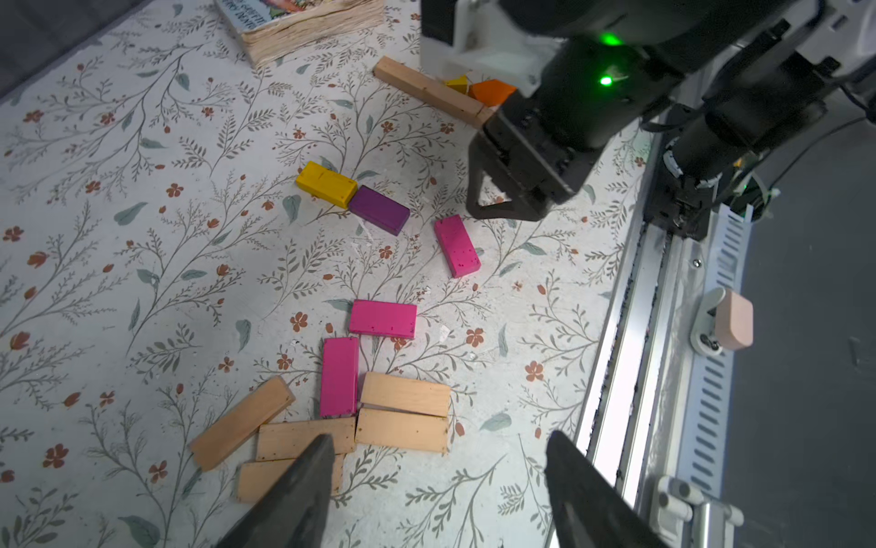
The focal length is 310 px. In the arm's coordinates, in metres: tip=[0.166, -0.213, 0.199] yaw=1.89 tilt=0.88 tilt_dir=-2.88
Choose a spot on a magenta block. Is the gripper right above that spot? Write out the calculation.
Magenta block: at (338, 378)
Spot straight below the gripper: (423, 427)
Offset right in the picture ~ -0.073 m
Offset up in the picture ~ 0.036 m
Picture right, in the arm's axes = (cos(yaw), sin(yaw)) = (cos(1.89), sin(1.89)) = (-0.314, 0.949)
Picture up, in the arm's axes = (-sin(yaw), cos(yaw)) = (-0.949, -0.314)
Move = offset right * picture right + offset up * picture up = -0.073 * (-0.314, 0.949) + 0.036 * (-0.949, -0.314) = (-0.011, -0.081) m
Target = tip + move = (0.166, -0.213) + (-0.011, -0.081) = (0.155, -0.294) m
Distance to move = sqrt((-0.011)**2 + (-0.081)**2) = 0.082 m
Lined up (within 0.02 m)? 0.082 >= 0.02, so no
